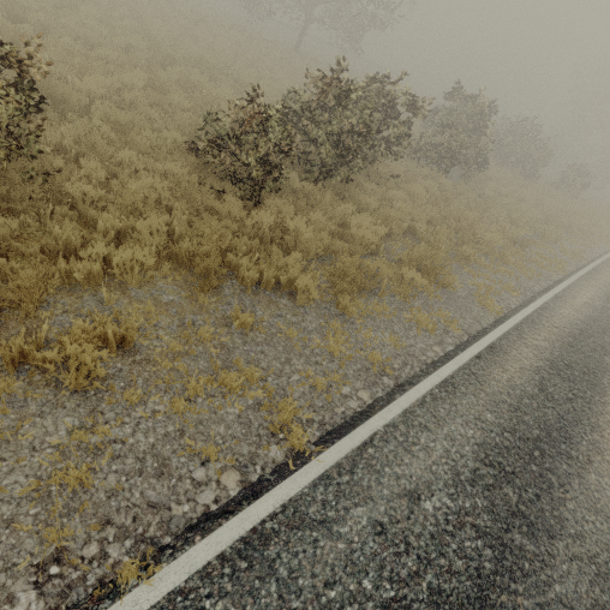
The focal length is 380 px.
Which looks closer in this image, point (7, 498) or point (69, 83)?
point (7, 498)

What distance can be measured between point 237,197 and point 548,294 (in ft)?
30.5

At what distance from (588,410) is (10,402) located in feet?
28.8

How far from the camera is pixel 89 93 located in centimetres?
915

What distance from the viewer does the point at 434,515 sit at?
4091mm

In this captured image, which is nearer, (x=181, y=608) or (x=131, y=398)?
(x=181, y=608)

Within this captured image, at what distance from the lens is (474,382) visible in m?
6.45

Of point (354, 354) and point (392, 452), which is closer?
point (392, 452)

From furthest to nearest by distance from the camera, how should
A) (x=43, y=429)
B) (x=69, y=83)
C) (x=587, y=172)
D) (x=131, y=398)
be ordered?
(x=587, y=172) → (x=69, y=83) → (x=131, y=398) → (x=43, y=429)

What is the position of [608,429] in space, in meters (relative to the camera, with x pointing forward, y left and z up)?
(6.84, -5.29, -2.20)

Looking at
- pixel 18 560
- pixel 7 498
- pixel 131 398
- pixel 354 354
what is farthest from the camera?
pixel 354 354

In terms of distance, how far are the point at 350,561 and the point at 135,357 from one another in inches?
122

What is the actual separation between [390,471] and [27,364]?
408cm

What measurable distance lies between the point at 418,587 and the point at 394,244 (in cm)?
797

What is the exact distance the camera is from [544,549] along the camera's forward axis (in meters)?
4.29

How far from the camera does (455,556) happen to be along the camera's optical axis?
381 cm

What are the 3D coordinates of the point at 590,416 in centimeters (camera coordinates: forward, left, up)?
(695, -506, -200)

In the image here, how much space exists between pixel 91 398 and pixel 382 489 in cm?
322

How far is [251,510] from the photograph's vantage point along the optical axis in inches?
135

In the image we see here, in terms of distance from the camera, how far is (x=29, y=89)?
18.1 feet

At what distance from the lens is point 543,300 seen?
35.8 feet

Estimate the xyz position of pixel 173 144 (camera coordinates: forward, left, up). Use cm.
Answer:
(896, 305, 366)

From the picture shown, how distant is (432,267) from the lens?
29.6 feet
